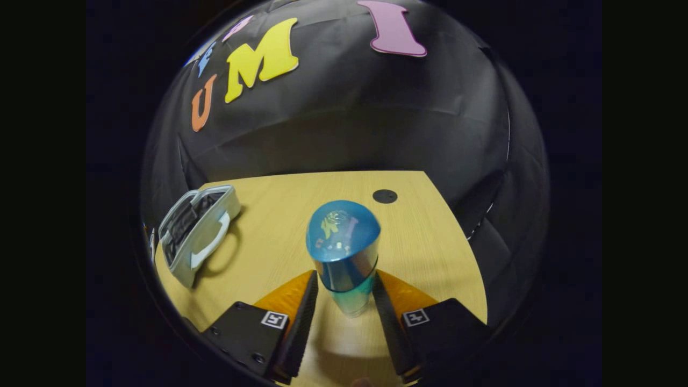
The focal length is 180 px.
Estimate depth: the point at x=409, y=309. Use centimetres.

The camera is 8.3 cm from the point at x=409, y=309.

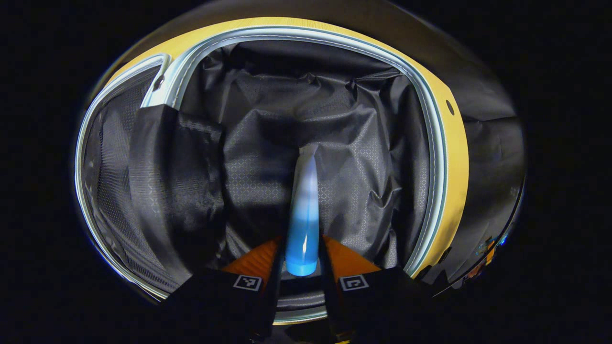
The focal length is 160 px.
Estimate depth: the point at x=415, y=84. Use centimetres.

The camera is 10.0 cm from the point at x=415, y=84.

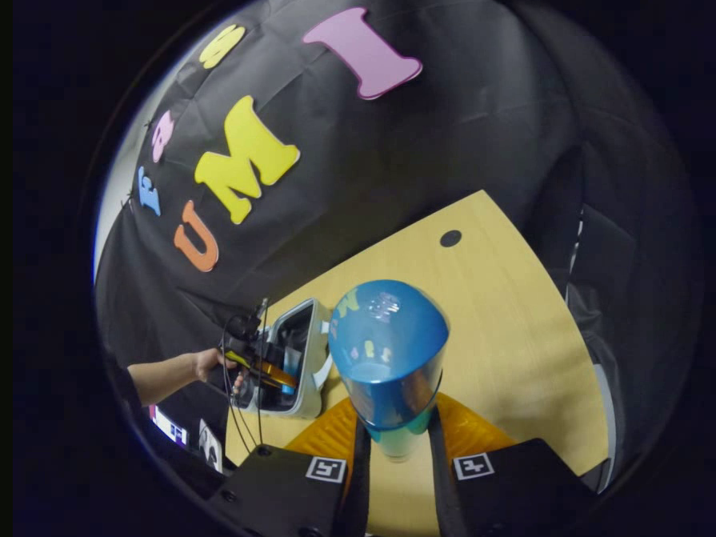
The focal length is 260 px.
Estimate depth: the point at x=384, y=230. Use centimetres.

The camera is 79.8 cm from the point at x=384, y=230.

